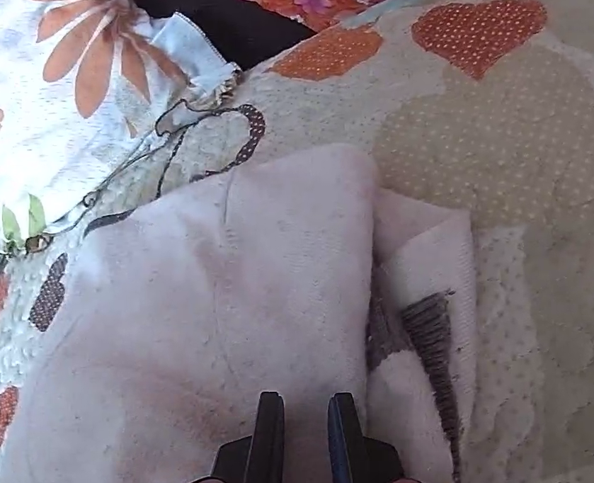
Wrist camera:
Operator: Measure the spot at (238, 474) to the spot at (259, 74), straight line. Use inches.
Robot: ~12.4 in.
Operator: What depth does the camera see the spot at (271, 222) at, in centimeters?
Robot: ~17.7 cm.
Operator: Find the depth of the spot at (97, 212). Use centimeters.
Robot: ~35.9 cm.
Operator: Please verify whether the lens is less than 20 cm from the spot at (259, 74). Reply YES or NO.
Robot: NO.
